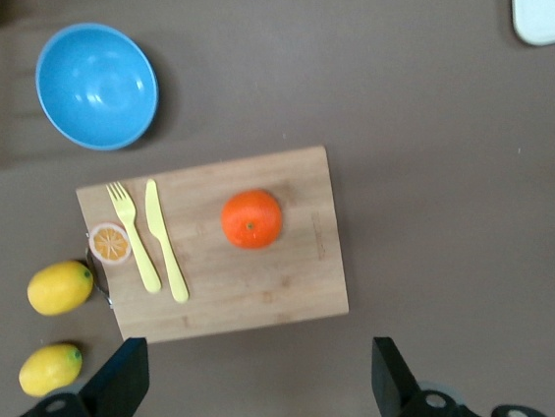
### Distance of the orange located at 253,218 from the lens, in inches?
approx. 18 in

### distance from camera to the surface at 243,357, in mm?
approx. 581 mm

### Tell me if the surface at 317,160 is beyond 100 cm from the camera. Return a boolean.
false

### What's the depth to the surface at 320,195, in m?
approx. 0.50 m

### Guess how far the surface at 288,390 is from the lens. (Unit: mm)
approx. 595 mm

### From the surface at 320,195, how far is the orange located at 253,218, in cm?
approx. 10 cm

